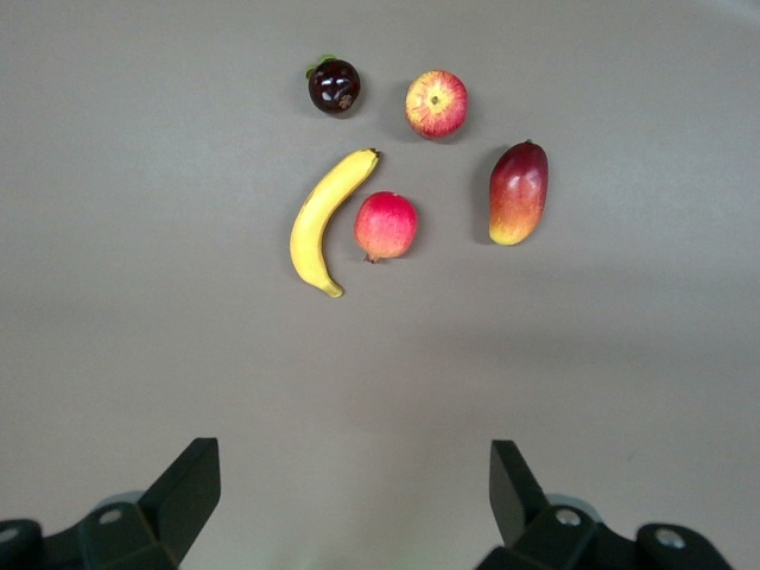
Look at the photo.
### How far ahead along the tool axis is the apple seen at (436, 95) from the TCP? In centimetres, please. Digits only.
35.7

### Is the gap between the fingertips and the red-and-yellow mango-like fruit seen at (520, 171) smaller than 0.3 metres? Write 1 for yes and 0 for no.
0

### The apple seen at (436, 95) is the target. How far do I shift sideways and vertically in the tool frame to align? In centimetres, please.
right: 6.7 / up: 24.3

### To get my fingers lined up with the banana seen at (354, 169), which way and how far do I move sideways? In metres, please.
left: 0.026

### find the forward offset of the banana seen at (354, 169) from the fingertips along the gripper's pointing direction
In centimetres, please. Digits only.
40.3

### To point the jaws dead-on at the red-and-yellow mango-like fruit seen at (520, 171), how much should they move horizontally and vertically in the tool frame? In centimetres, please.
right: 16.5 / up: 16.5

